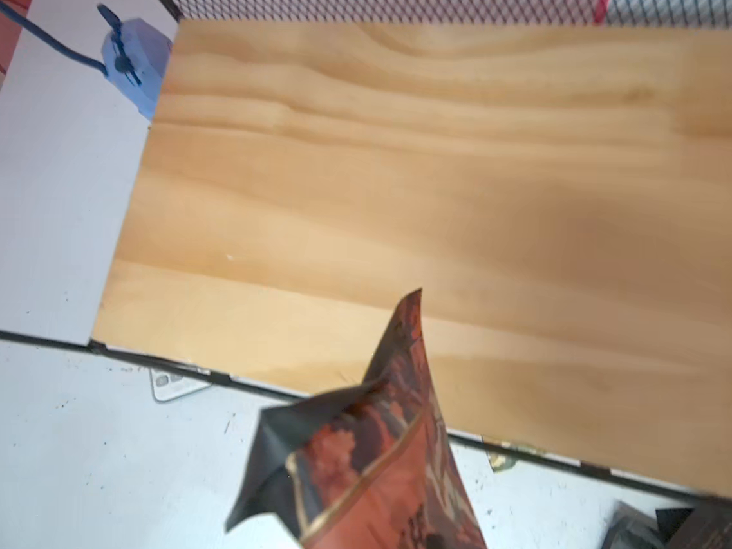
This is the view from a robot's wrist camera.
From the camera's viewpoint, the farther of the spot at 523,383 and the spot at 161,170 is the spot at 161,170.
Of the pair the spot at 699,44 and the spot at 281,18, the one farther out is the spot at 281,18.
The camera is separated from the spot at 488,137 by 17.2cm.
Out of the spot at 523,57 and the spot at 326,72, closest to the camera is the spot at 523,57.
